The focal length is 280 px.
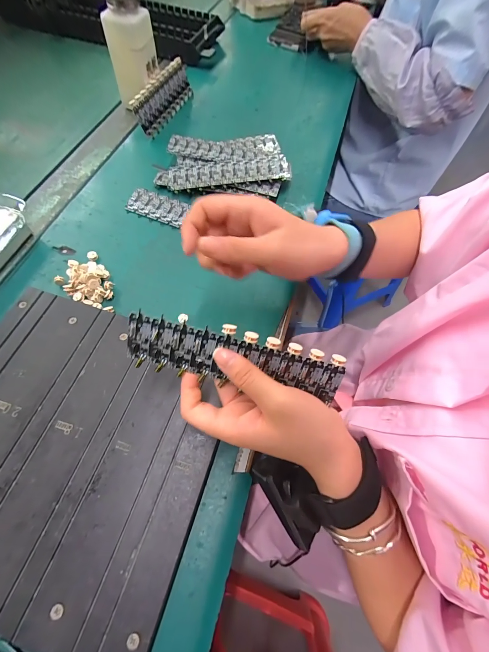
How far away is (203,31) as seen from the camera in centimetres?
53.5

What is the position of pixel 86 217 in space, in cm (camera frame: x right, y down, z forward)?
(-19.3, -13.1, 34.8)

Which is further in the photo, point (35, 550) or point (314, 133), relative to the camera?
point (314, 133)

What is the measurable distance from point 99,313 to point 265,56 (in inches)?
24.35

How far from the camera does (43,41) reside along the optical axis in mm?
548

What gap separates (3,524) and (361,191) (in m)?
0.824

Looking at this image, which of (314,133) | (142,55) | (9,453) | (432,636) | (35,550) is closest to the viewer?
(432,636)

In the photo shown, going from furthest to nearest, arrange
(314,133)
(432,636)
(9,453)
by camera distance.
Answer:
(314,133) → (9,453) → (432,636)

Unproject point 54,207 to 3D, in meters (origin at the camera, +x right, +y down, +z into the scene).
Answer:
(-0.231, -0.142, 0.349)

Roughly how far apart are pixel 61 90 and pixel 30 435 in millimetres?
558

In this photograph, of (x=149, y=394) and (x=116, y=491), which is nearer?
(x=116, y=491)

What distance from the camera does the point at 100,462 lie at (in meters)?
0.212

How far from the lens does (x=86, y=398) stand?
23.4 centimetres

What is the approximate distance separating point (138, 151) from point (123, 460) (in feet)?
1.354

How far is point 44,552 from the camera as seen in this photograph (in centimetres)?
18.4

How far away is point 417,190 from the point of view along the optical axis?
0.674 meters

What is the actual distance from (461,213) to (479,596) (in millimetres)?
290

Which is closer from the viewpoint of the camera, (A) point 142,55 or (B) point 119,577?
(B) point 119,577

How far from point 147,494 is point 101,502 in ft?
0.108

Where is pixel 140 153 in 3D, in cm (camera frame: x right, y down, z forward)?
(-14.8, -24.6, 41.2)

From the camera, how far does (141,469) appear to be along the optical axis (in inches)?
8.31

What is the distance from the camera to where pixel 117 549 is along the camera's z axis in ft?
0.614

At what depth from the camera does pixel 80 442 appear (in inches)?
8.60
